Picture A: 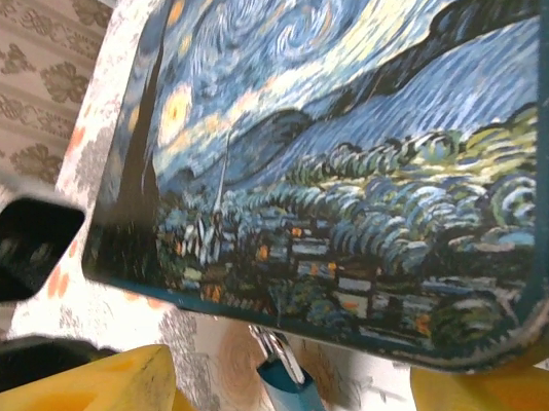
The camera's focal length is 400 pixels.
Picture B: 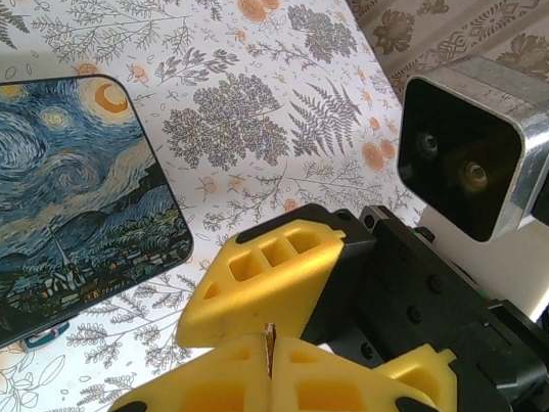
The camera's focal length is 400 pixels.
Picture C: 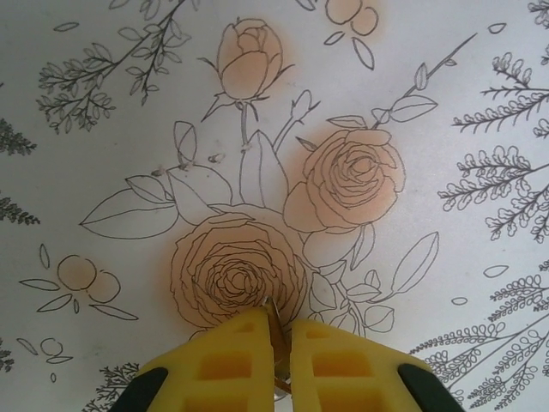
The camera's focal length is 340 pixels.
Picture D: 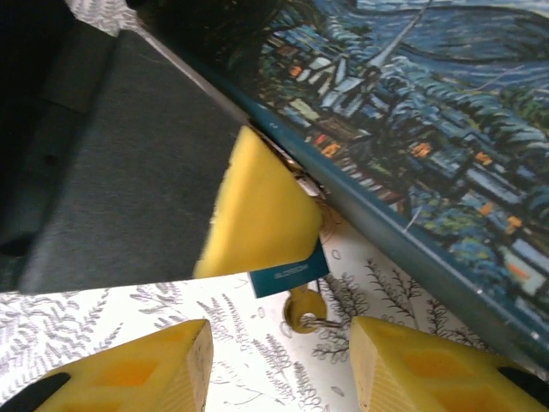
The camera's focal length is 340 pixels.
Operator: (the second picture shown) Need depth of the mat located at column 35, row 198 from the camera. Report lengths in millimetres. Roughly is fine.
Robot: roughly 200 millimeters
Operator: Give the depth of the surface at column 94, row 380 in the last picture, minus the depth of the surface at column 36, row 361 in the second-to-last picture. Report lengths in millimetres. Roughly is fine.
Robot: -33 millimeters
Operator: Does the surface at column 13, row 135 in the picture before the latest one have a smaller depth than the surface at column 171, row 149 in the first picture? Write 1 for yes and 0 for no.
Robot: 1
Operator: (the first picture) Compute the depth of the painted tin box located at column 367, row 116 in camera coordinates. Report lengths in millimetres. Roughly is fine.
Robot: roughly 74 millimeters
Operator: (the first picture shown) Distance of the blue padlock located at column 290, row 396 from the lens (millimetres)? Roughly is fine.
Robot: roughly 122 millimeters
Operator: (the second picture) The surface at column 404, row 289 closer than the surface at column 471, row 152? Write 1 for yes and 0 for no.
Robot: 0
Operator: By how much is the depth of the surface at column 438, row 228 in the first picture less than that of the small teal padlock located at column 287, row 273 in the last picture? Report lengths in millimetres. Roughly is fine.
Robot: 40 millimeters
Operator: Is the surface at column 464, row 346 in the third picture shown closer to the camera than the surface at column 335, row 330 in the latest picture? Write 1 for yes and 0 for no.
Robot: 1
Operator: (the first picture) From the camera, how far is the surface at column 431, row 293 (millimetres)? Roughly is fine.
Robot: roughly 58 millimeters
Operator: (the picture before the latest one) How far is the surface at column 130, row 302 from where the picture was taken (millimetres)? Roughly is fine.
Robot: roughly 92 millimeters
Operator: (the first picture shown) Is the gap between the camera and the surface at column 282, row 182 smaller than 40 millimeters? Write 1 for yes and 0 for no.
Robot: 0
